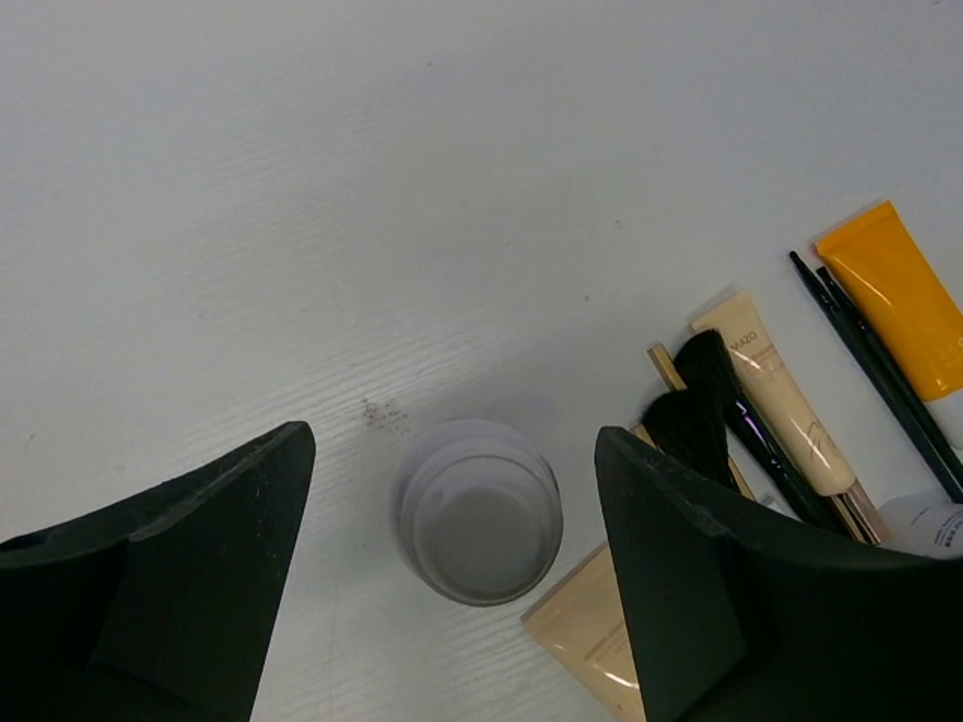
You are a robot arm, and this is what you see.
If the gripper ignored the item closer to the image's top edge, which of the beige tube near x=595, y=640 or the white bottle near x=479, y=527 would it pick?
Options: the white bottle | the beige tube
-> the beige tube
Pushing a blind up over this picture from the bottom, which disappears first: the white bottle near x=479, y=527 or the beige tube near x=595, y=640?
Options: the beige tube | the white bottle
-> the beige tube
